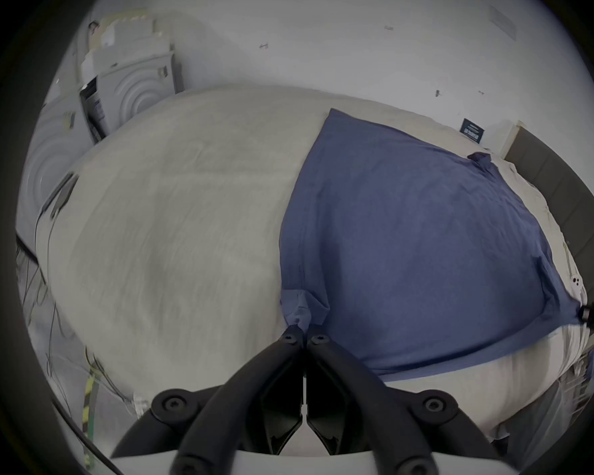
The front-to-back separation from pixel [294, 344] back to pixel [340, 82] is 0.706 meters.
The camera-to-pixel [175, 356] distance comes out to 0.100 meters.
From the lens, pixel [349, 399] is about 0.048 meters away.
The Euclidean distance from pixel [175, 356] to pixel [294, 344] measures 0.093 meters.
